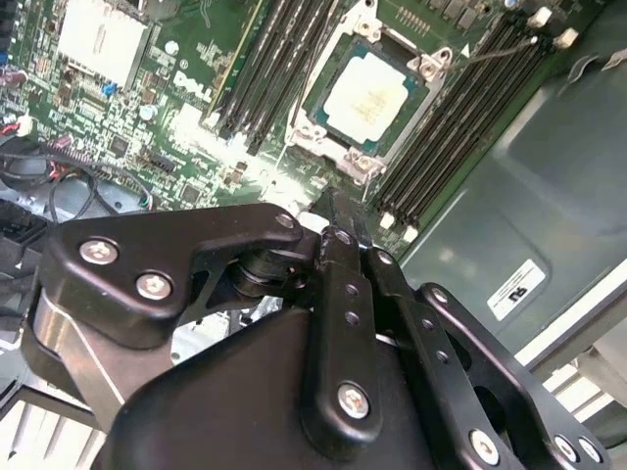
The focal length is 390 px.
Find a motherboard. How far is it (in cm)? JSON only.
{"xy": [227, 102], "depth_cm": 25.2}
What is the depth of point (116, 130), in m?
0.269
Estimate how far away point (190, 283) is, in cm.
7.6
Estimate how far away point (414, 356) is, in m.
0.084
